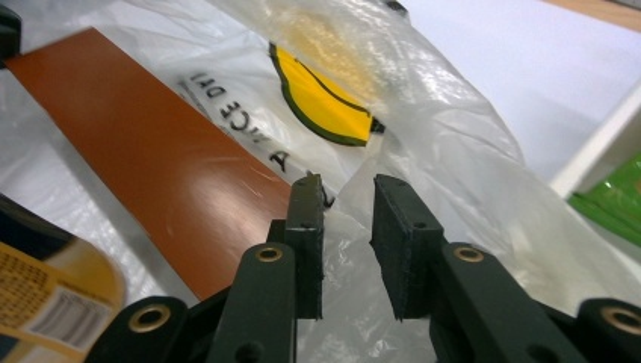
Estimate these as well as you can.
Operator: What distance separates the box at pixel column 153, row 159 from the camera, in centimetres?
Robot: Close to 12.1 centimetres.
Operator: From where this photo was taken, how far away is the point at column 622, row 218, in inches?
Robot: Close to 6.1 inches.
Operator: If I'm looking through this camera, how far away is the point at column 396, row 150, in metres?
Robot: The depth is 0.177 metres.
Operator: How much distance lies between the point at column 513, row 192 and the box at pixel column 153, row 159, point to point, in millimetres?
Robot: Approximately 165 millimetres.
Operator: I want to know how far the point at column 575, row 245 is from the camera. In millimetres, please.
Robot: That's 148 millimetres.
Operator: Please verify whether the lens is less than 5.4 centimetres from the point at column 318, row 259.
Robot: No.
